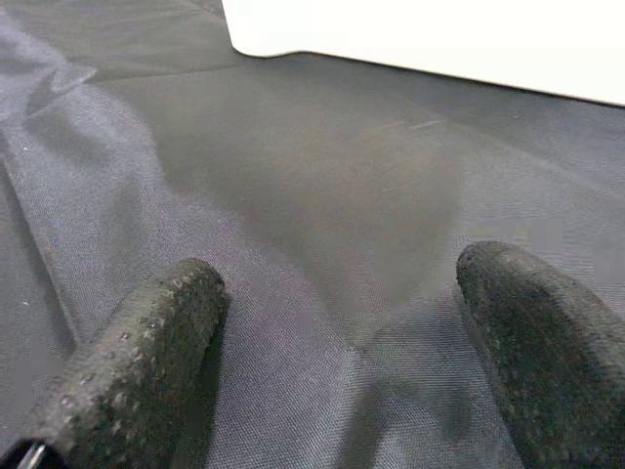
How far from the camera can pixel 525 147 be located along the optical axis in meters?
0.182

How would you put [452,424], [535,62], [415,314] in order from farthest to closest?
[535,62] > [415,314] > [452,424]

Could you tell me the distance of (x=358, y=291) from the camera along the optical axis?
4.79 inches

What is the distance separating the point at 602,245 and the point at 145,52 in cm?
26.2

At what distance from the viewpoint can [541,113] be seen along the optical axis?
0.202 metres

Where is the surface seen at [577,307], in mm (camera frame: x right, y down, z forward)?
(44, 12, 65)

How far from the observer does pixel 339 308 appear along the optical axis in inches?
4.60

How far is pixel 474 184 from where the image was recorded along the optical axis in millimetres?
162

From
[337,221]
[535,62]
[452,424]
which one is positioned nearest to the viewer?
[452,424]

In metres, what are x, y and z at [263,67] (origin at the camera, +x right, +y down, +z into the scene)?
(-0.031, -0.100, 0.235)

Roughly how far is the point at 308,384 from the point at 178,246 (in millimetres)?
67

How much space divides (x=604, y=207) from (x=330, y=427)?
5.43 inches

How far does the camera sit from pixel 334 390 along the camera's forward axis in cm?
9.6

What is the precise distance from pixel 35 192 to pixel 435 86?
0.200m

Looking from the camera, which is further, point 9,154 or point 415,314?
point 9,154

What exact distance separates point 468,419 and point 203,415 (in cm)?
6.1

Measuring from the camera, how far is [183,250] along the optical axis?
5.22 inches

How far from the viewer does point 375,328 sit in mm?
112

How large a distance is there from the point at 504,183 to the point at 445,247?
1.96 inches

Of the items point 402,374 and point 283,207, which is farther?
point 283,207

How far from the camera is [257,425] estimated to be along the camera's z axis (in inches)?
3.56

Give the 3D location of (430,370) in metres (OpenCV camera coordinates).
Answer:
(0.030, 0.036, 0.103)

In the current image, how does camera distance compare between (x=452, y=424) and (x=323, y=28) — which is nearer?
(x=452, y=424)
